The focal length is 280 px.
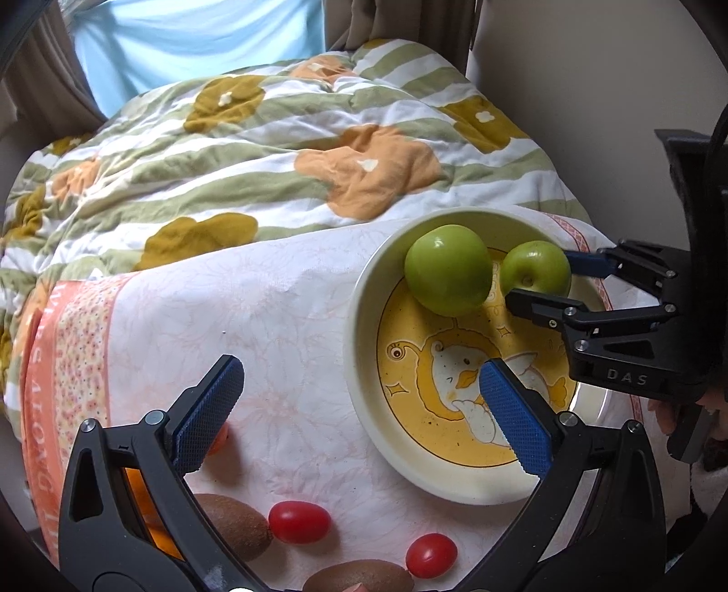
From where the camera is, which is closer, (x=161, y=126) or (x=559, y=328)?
(x=559, y=328)

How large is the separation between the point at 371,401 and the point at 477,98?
0.823 metres

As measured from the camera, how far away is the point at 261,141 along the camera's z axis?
53.8cm

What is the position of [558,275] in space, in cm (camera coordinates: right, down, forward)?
(12.4, -0.2, 14.6)

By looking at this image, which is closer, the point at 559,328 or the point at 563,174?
the point at 559,328

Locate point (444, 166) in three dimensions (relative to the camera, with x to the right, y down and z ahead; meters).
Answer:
(0.162, -0.222, 0.510)

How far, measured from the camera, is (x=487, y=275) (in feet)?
0.514

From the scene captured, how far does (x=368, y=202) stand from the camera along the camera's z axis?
46.7cm

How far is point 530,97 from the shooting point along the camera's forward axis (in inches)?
26.70

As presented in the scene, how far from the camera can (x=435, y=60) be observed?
655 millimetres

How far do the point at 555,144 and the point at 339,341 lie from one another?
924mm

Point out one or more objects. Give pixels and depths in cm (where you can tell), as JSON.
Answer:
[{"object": "cream plate", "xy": [364, 319], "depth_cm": 15.9}, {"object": "cloth", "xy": [273, 319], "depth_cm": 18.3}, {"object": "striped flowered quilt", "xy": [273, 150], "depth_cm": 52.7}, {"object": "wall", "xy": [614, 91]}]

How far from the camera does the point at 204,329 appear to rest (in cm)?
17.6

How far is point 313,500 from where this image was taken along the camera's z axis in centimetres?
12.8

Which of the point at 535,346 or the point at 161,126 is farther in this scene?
the point at 161,126

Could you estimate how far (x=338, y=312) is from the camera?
7.38 inches

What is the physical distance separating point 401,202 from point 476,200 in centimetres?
14.0

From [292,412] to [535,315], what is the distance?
0.155 meters
